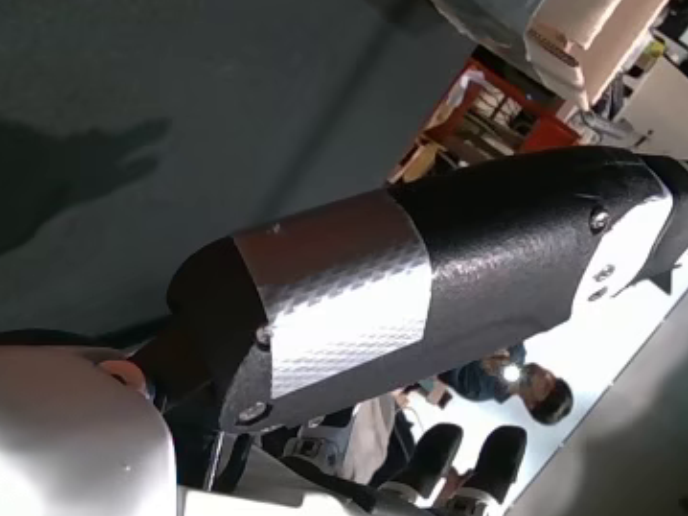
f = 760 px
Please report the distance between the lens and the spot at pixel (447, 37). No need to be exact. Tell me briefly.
The range from the camera to the spot at pixel (447, 37) is 19 in.
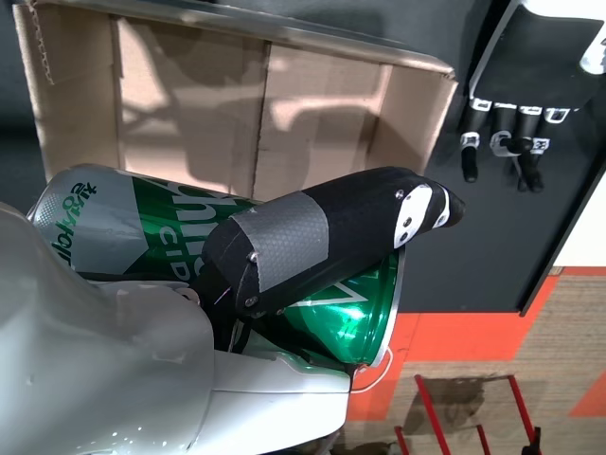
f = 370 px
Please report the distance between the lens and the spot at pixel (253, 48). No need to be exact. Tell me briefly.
The range from the camera to the spot at pixel (253, 48) is 11 in.
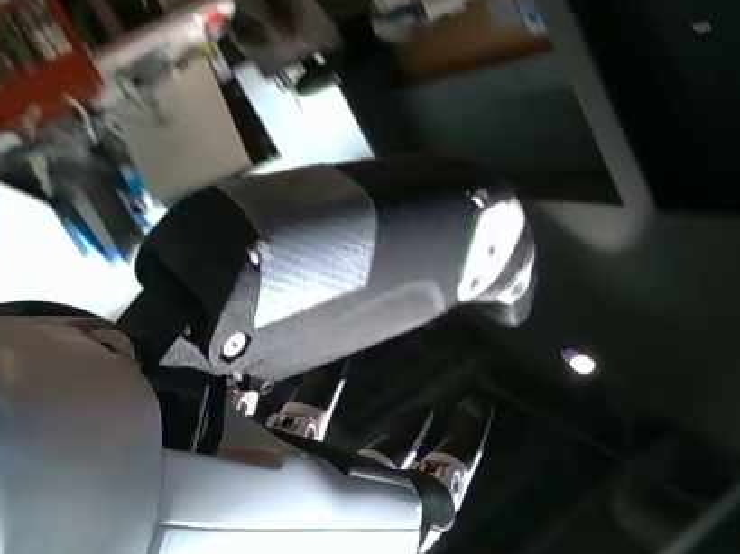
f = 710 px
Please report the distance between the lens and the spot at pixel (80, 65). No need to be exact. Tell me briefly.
The range from the camera to the spot at pixel (80, 65) is 57 in.
